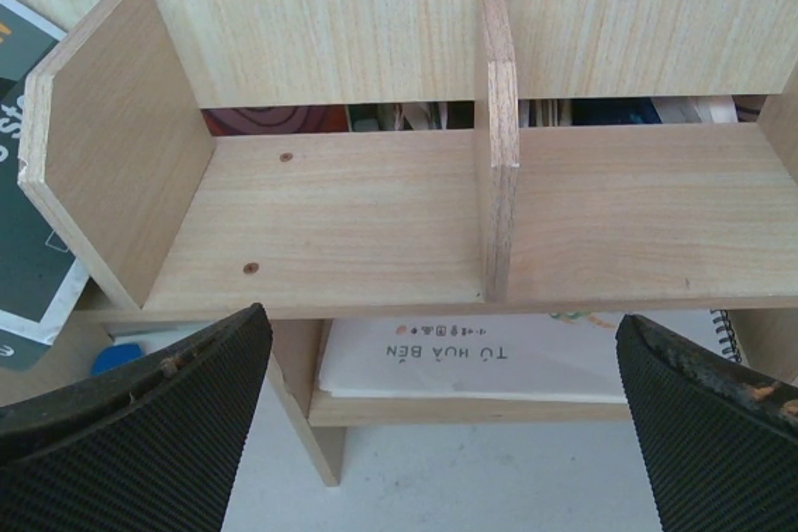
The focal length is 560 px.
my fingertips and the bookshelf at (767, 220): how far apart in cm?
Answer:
~24.5 centimeters.
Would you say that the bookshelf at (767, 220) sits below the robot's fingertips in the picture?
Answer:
No.
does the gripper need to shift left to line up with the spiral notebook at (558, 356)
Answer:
No.
